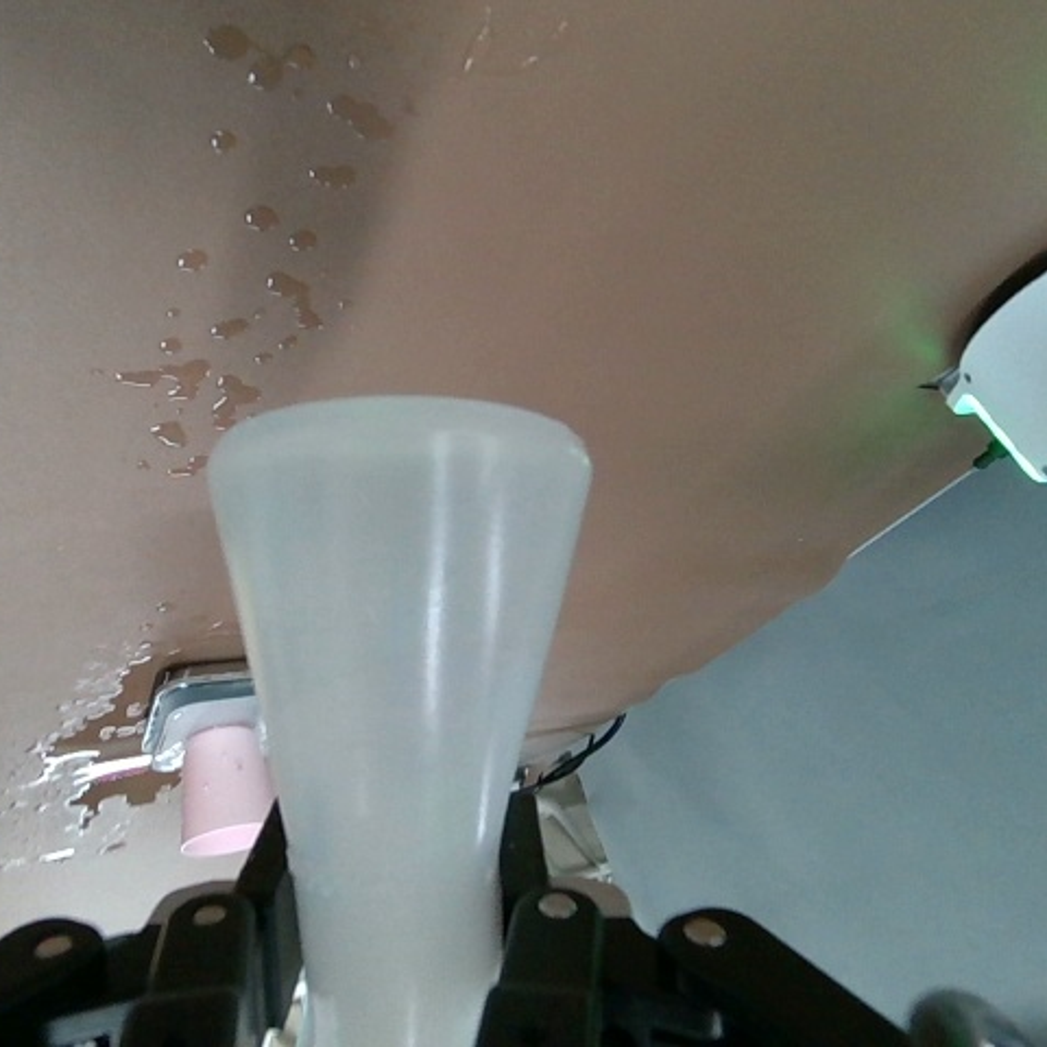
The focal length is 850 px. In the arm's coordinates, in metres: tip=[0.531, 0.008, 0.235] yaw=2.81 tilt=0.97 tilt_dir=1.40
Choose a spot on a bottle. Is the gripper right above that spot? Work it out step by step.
Bottle: pixel (402, 657)
Going straight down, the gripper lands at: (248, 83)
Gap right in the image ≈ 0.006 m
Gap up in the image ≈ 0.060 m (as if seen from straight overhead; perspective puts the point's pixel below the landing spot)
Image right, in the arm's axes = (cos(yaw), sin(yaw)) = (cos(2.81), sin(2.81)) = (-0.946, 0.326)
Image up, in the arm's axes = (-sin(yaw), cos(yaw)) = (-0.326, -0.946)
Move = gap right · image right + gap up · image up = 0.006 · (-0.946, 0.326) + 0.060 · (-0.326, -0.946) = (-0.025, -0.055) m
Target = tip + move = (0.531, 0.008) + (-0.025, -0.055) = (0.506, -0.047) m
Length of the move = √((-0.025)² + (-0.055)²) = 0.060 m
Lined up (within 0.02 m)? 0.060 ≥ 0.02, so no
